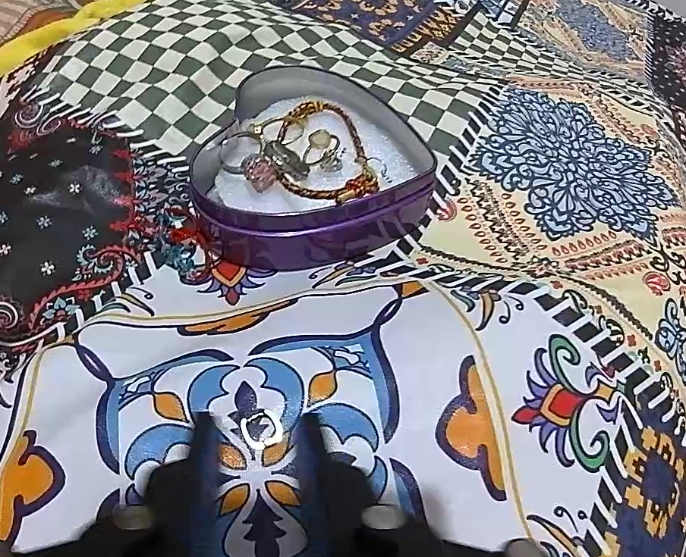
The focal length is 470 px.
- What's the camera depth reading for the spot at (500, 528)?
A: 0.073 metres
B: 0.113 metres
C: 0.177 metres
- B: 0.113 metres
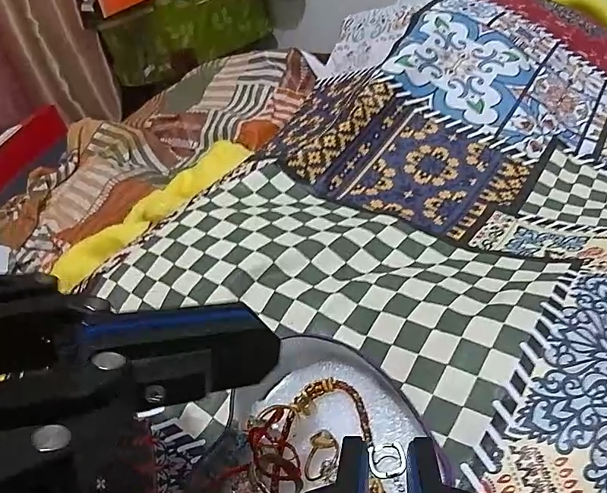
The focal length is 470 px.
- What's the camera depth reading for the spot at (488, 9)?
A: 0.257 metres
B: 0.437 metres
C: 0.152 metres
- B: 0.437 metres
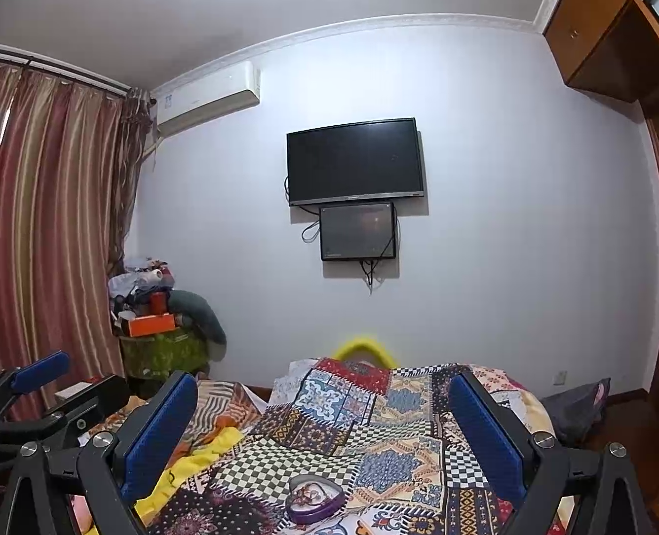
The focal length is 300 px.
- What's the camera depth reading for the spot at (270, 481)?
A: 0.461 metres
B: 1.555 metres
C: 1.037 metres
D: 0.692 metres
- A: 0.461 metres
